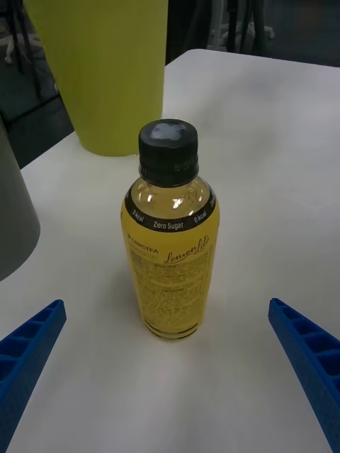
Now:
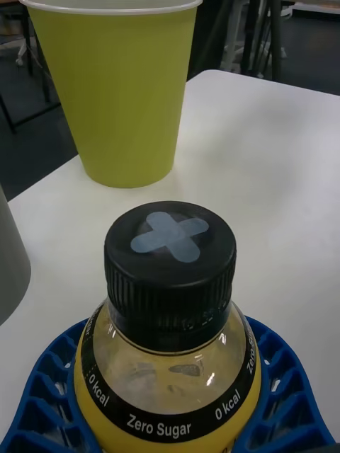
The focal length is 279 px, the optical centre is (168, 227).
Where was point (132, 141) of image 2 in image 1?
[121, 110]
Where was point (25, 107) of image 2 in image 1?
[18, 105]
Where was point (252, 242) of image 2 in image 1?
[233, 192]
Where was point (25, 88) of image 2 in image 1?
[17, 86]
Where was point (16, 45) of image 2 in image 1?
[4, 43]
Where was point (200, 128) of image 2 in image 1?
[186, 101]
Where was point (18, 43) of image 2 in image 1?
[6, 41]
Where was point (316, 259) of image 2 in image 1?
[291, 201]
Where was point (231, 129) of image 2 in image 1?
[215, 100]
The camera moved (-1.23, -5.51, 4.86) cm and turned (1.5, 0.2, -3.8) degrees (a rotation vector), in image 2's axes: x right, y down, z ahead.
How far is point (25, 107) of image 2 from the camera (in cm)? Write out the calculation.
Same point in image 1: (18, 105)
Lens distortion: small
Corrected for the turn = (18, 105) rotated by (-1.5, -0.2, 3.8) degrees = (27, 104)
Disparity in y = 104 - 107 = -3 px, too small to triangulate
Depth by eye ~ 223.1 cm
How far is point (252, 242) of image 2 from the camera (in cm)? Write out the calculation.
Same point in image 1: (233, 192)
Lens distortion: small
Corrected for the turn = (233, 192) rotated by (-1.5, -0.2, 3.8) degrees = (234, 204)
Disparity in y = 204 - 242 = -38 px
Pixels from centre = 204 - 227 = -23 px
Depth = (focal length * move down - pixels from centre * move ahead) / disparity = (279 * (-5.51) - (-23) * 4.86) / (-38) = (-1537.29 - (-111.78)) / (-38) = -1425.51 / (-38) = 37.5 cm
